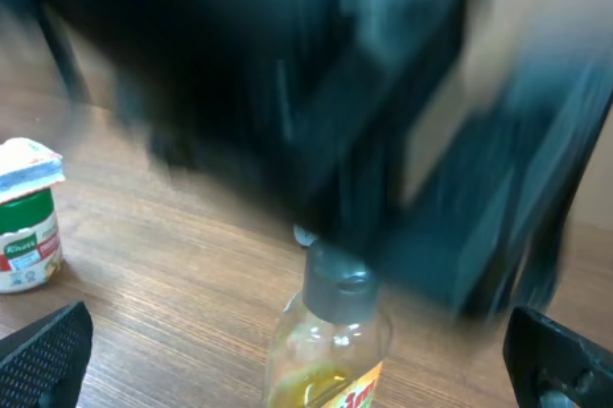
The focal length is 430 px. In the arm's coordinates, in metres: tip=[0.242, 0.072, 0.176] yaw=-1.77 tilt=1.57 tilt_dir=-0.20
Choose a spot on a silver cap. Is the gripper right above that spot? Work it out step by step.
Silver cap: pixel (342, 284)
Spot straight below the gripper: (297, 326)
Offset right in the picture ≈ 0.020 m
Offset up in the picture ≈ 0.058 m
Picture right, in the arm's axes = (cos(yaw), sin(yaw)) = (cos(-1.77), sin(-1.77)) = (-0.198, -0.980)
Picture up, in the arm's axes = (-sin(yaw), cos(yaw)) = (0.980, -0.198)
Move = offset right × picture right + offset up × picture up = 0.020 × (-0.198, -0.980) + 0.058 × (0.980, -0.198) = (0.053, -0.031) m
New position = tip + move = (0.242, 0.072) + (0.053, -0.031) = (0.295, 0.041) m
Length of the move = √(0.053² + (-0.031)²) = 0.061 m
Lined up (within 0.02 m)? 0.061 ≥ 0.02, so no
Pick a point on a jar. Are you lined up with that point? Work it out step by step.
Jar: pixel (9, 231)
Spot straight below the gripper: (297, 326)
Offset right in the picture ≈ -0.210 m
Offset up in the picture ≈ 0.203 m
Picture right, in the arm's axes = (cos(yaw), sin(yaw)) = (cos(-1.77), sin(-1.77)) = (-0.198, -0.980)
Picture up, in the arm's axes = (-sin(yaw), cos(yaw)) = (0.980, -0.198)
Move = offset right × picture right + offset up × picture up = -0.210 × (-0.198, -0.980) + 0.203 × (0.980, -0.198) = (0.241, 0.166) m
New position = tip + move = (0.242, 0.072) + (0.241, 0.166) = (0.483, 0.238) m
Length of the move = √(0.241² + 0.166²) = 0.293 m
Lined up (within 0.02 m)? 0.293 ≥ 0.02, so no
